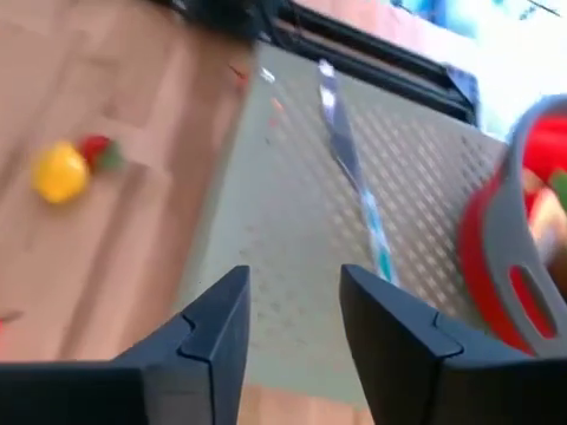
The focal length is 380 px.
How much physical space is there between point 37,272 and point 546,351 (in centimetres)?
34.9

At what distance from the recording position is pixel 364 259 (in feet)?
0.79

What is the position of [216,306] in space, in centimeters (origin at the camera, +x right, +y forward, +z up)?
(-1.3, 7.6, -1.9)

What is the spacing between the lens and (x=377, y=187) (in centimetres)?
26.6

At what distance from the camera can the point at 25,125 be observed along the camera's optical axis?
0.35m

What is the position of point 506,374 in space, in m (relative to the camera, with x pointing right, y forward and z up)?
(0.026, 0.045, -0.019)

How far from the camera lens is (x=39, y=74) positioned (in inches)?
14.66

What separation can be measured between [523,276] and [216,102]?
0.36 metres

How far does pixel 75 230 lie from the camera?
0.33 m

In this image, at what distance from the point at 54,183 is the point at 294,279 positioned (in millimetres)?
227

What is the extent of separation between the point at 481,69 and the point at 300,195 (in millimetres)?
533

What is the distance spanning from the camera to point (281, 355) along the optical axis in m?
0.20

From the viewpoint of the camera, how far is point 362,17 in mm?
572

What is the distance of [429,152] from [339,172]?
0.08 metres

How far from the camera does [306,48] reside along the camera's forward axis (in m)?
0.50

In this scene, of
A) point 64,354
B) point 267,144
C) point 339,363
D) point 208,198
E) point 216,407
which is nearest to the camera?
point 216,407

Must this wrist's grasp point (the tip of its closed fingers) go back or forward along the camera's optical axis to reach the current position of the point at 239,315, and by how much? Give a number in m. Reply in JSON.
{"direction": "back", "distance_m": 0.028}

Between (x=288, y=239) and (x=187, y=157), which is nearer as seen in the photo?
(x=288, y=239)

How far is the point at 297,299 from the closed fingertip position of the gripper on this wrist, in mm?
111

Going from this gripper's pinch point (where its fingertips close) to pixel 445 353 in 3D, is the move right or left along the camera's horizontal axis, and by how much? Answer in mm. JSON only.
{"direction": "right", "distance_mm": 20}

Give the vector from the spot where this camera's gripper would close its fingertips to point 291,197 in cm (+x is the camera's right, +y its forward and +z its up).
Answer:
(-0.1, 13.1, 2.8)

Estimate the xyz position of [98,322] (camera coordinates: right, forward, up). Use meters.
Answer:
(-0.155, 0.312, -0.093)

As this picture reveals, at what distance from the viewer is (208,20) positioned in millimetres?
457

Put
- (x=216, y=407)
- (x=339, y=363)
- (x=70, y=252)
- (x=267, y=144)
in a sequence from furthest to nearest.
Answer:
(x=70, y=252), (x=267, y=144), (x=339, y=363), (x=216, y=407)

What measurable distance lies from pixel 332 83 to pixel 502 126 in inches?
16.26

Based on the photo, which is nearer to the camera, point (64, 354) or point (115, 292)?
point (64, 354)
